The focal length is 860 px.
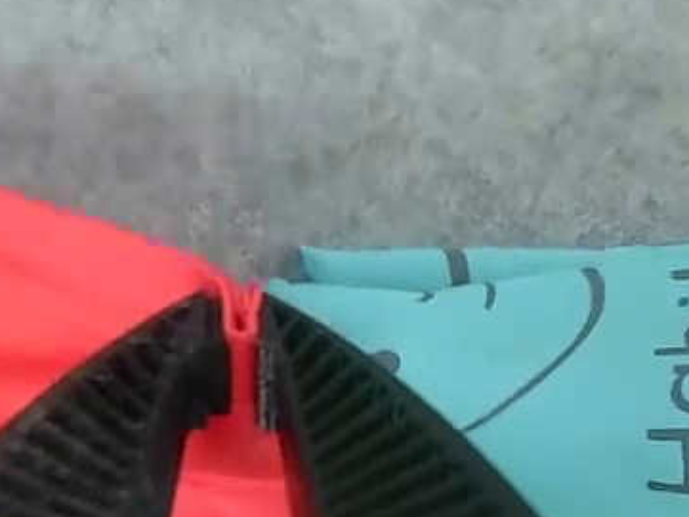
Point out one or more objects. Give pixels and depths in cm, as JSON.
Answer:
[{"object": "teal shirt", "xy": [605, 390], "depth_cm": 20.7}]

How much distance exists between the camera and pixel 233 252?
202 millimetres

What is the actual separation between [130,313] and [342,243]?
0.195ft

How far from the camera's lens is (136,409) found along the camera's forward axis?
106 mm

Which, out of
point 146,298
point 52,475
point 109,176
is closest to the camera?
point 52,475

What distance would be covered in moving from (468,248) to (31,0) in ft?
0.384

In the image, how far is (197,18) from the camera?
0.194 m

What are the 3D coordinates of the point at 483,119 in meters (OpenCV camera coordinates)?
(0.034, -0.034, 0.211)

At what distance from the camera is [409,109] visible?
207mm

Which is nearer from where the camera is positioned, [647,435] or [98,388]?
[98,388]

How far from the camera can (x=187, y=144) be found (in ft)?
0.646

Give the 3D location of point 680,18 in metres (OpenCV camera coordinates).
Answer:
(0.083, -0.060, 0.218)

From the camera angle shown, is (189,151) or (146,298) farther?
(189,151)

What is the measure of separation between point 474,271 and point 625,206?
47 mm

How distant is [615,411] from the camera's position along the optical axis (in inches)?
8.26

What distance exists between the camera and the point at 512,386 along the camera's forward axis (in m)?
0.201

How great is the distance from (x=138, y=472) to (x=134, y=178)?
0.363 feet

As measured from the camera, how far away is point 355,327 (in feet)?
0.600
